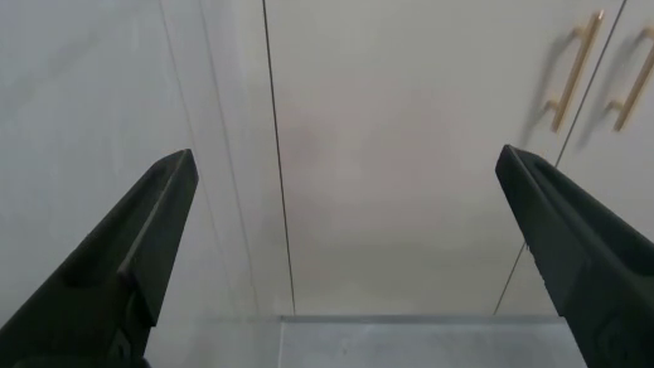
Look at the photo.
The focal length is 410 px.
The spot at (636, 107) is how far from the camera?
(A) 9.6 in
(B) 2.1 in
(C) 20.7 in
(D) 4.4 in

(C) 20.7 in

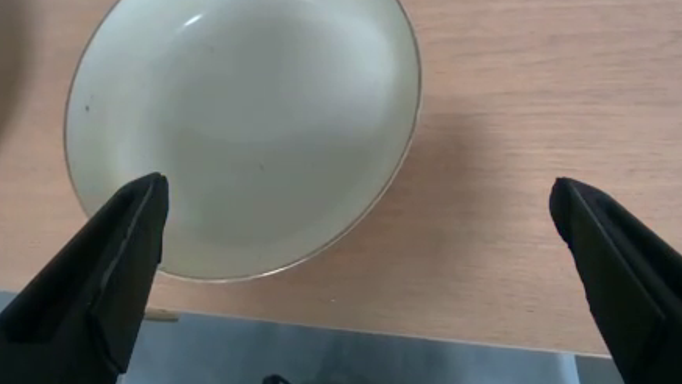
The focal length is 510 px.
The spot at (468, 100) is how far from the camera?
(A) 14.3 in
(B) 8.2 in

(B) 8.2 in

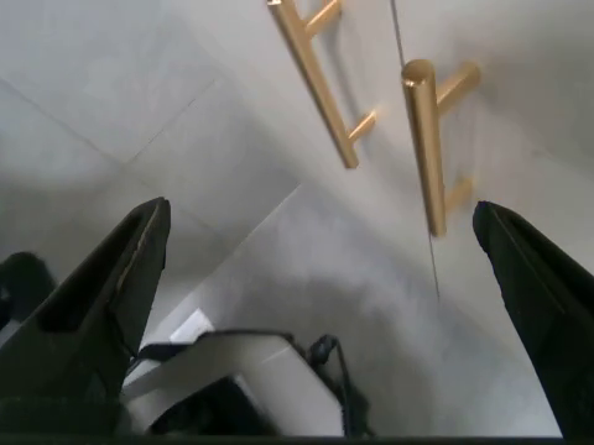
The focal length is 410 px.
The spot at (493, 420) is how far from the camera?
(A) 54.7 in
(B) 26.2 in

(B) 26.2 in

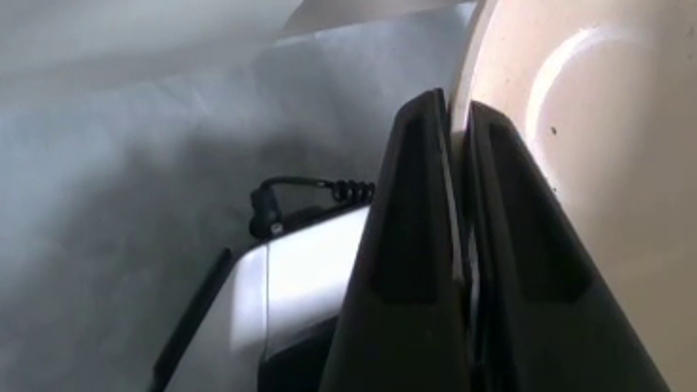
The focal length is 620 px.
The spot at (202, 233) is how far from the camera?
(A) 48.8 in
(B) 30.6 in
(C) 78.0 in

(B) 30.6 in

